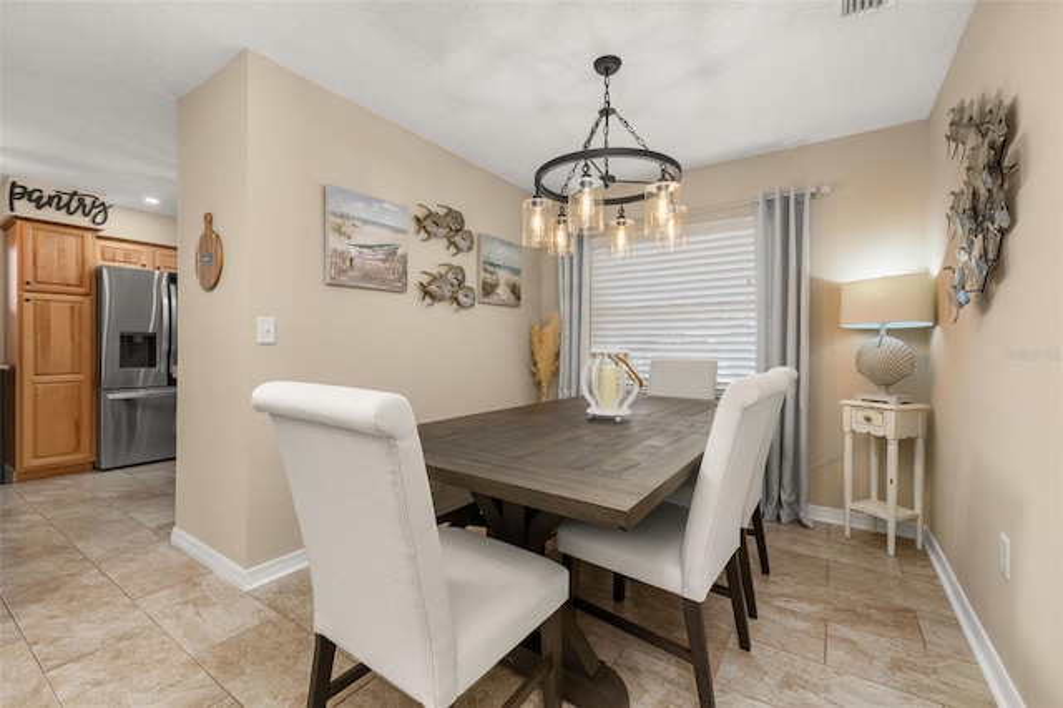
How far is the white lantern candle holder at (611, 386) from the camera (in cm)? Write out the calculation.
Edges: (615, 352), (615, 421)
Physical span ≈ 31.8 cm
Apparent span = 421 - 352 = 69 px
Focal length ≈ 480 px
Depth = focal length × physical span / apparent span = 480 × 31.8 / 69 = 221.2 cm
